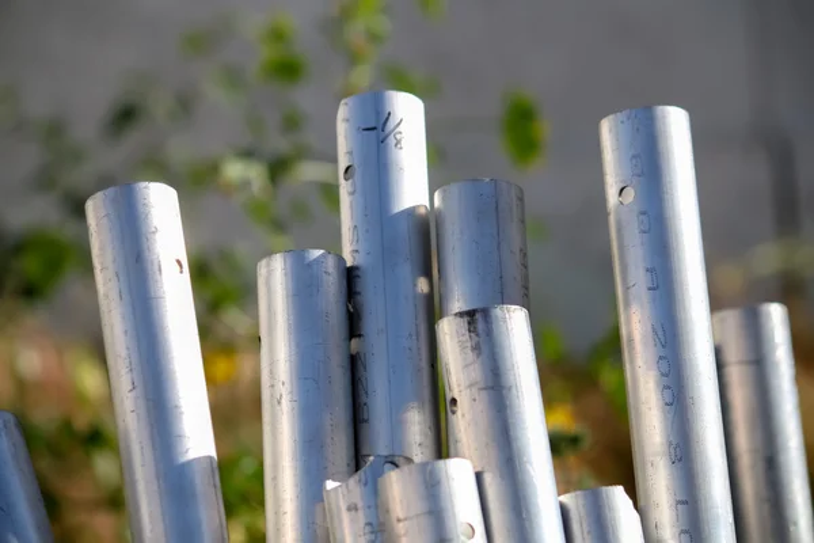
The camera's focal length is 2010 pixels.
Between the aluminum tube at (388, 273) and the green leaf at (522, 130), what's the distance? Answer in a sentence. It's about 0.384 meters.
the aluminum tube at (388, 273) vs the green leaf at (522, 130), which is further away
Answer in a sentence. The farther one is the green leaf.
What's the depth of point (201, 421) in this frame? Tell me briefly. Maybe 0.920 meters.
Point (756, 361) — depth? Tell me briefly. Approximately 0.978 meters.
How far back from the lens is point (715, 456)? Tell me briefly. Estimated at 0.926 meters.
